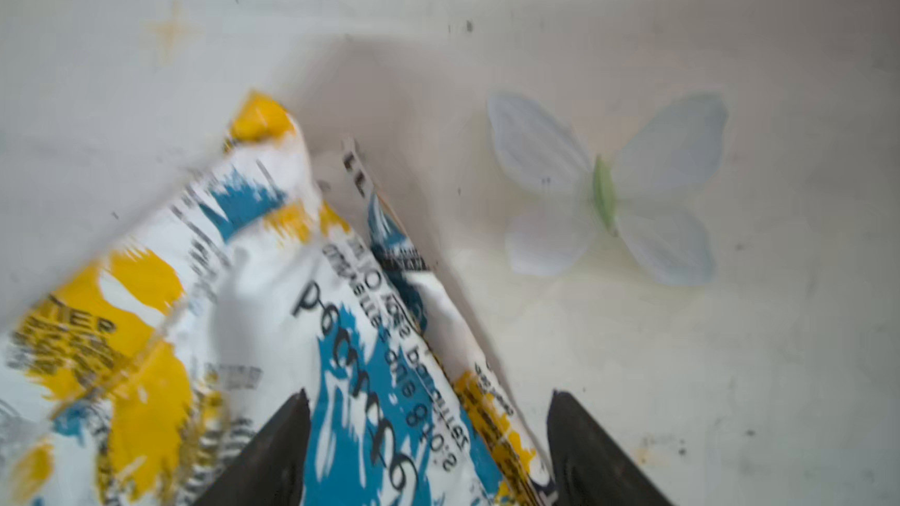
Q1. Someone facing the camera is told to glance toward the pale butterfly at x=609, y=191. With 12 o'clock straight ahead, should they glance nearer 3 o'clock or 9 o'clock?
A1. 9 o'clock

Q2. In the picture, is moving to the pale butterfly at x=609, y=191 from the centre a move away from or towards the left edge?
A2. away from

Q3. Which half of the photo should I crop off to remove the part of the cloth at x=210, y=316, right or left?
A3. left

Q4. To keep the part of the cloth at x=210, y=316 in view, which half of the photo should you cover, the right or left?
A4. right

